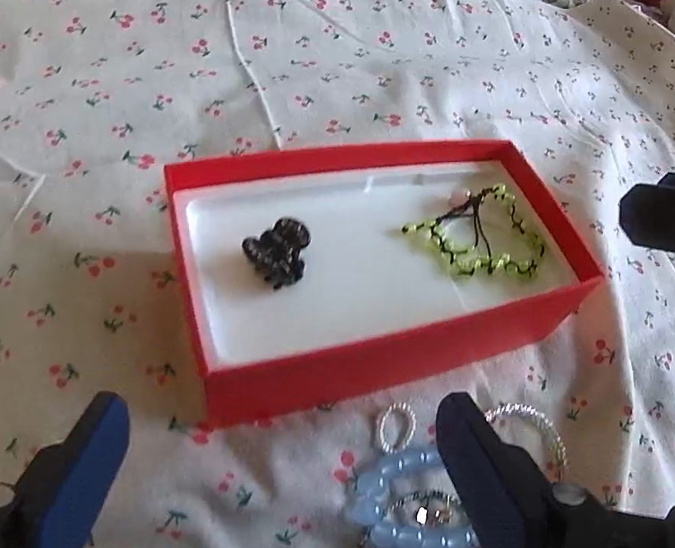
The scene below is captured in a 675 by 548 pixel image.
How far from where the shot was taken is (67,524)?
0.07 metres

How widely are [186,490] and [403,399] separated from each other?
9.9 centimetres

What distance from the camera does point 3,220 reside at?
195 millimetres

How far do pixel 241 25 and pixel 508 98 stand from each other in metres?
0.22

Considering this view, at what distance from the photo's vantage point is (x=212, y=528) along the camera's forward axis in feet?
0.49

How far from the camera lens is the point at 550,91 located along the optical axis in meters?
0.38

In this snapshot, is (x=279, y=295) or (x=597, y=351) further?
(x=597, y=351)

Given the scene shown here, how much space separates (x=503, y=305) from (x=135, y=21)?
31.6cm

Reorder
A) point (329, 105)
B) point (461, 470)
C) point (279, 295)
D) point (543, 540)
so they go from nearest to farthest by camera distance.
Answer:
point (543, 540) < point (461, 470) < point (279, 295) < point (329, 105)

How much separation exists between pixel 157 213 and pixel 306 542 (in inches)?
6.61

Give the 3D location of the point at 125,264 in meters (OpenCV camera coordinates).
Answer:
(-0.096, -0.005, 0.199)

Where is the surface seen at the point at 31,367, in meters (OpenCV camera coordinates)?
(-0.119, 0.037, 0.155)

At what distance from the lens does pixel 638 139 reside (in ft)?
1.28

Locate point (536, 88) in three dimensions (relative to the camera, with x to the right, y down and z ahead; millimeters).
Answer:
(180, -162, 371)

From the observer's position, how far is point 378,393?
0.20 m

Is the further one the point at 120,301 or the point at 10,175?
the point at 10,175

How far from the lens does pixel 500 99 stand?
34.7 centimetres

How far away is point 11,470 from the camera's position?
0.13 m

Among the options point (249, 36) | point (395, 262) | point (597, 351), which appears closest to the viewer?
point (395, 262)

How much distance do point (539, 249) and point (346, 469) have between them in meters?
0.14

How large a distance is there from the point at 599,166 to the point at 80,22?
40.6cm

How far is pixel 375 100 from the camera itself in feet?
1.00

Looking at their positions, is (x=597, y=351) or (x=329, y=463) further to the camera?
(x=597, y=351)
